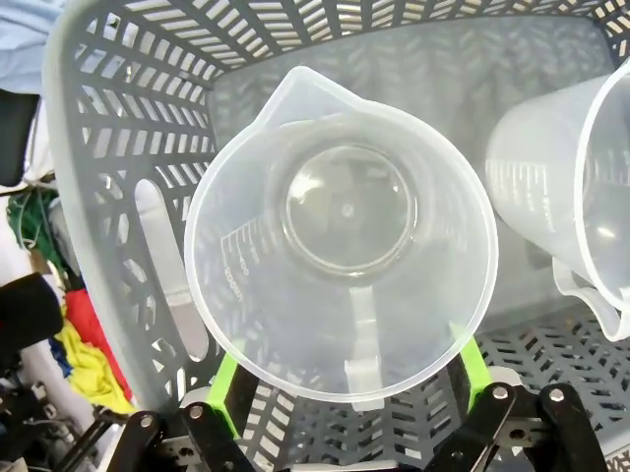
The depth of the grey basket seen at x=108, y=147 is 11.8 centimetres.
In this image, the depth of the spot at pixel x=39, y=260 is roughly 111.7 centimetres.
Going straight from the spot at pixel x=39, y=260 to the spot at pixel x=361, y=374 covers 150.2 centimetres.
From the lens, the spot at pixel x=361, y=374 is about 11.5 centimetres away.
The spot at pixel x=529, y=281 and the grey basket seen at x=108, y=147 are 24.5 centimetres apart.
Taking depth into account, the spot at pixel x=127, y=301 and the spot at pixel x=433, y=309 are 11.3 centimetres apart.
